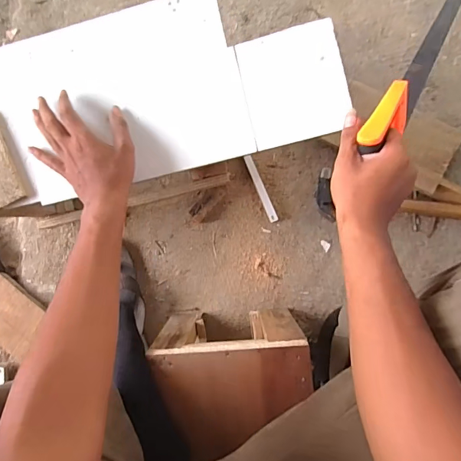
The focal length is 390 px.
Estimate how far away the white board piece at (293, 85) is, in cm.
46.2
